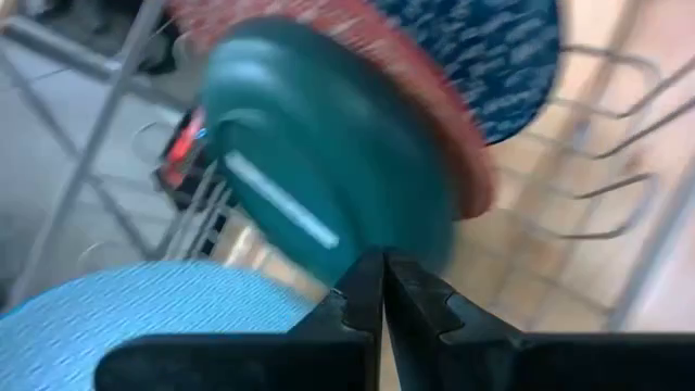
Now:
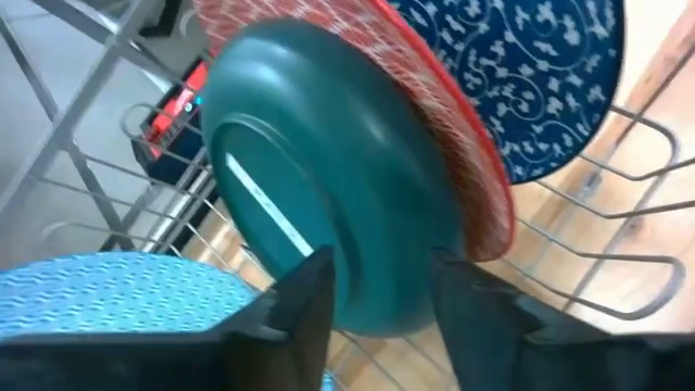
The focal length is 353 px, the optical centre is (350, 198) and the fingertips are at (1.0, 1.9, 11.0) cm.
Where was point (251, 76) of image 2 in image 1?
[240, 74]
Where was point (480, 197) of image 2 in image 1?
[462, 148]
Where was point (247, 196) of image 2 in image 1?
[258, 189]
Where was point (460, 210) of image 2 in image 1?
[448, 171]
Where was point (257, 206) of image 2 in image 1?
[269, 197]
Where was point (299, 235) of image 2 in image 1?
[310, 213]
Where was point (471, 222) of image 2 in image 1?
[462, 176]
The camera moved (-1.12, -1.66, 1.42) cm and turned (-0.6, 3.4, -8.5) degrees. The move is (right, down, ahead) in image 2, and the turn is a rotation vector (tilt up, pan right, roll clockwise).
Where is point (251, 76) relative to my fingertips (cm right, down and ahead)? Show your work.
Same point in image 1: (240, 74)
Lens distortion: small
Without the rotation = (240, 74) rotated by (0.6, -3.4, 8.5) degrees = (237, 51)
Disparity in y = 51 - 76 = -25 px
Pixels from centre = 51 - 198 = -147 px
Depth = (focal length * move down - pixels from centre * move ahead) / disparity = (353 * (-1.66) - (-147) * 1.42) / (-25) = (-585.98 - (-208.74)) / (-25) = -377.24 / (-25) = 15.1 cm
Right of the camera = (x - centre x) * depth / focal length = (251 - 350) * 15.1 / 353 = -4.2 cm
Down from the camera = (y - centre y) * depth / focal length = (76 - 198) * 15.1 / 353 = -5.2 cm
From the fingertips = (right, down, depth) - fingertips = (-4.2, -5.2, 15.1) - (1.0, 1.9, 11.0) = (-5.2, -7.1, 4.1) cm
Between the fingers? no
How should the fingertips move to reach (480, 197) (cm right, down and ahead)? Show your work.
Same point in image 1: (462, 148)
Lens distortion: small
Without the rotation = (462, 148) rotated by (0.6, -3.4, 8.5) degrees = (446, 160)
Disparity in y = 160 - 197 = -37 px
Pixels from centre = 160 - 198 = -38 px
Depth = (focal length * move down - pixels from centre * move ahead) / disparity = (353 * (-1.66) - (-38) * 1.42) / (-37) = (-585.98 - (-53.96)) / (-37) = -532.02 / (-37) = 14.4 cm
Right of the camera = (x - centre x) * depth / focal length = (480 - 350) * 14.4 / 353 = 5.3 cm
Down from the camera = (y - centre y) * depth / focal length = (197 - 198) * 14.4 / 353 = 0.0 cm
From the fingertips = (right, down, depth) - fingertips = (5.3, 0.0, 14.4) - (1.0, 1.9, 11.0) = (4.3, -1.9, 3.4) cm
Between the fingers? no
